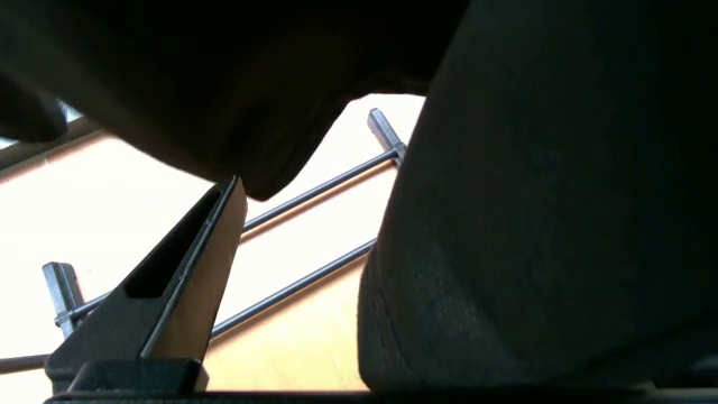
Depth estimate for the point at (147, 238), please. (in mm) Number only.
926
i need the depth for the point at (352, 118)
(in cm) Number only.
98.8
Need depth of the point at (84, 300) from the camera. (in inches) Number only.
34.5
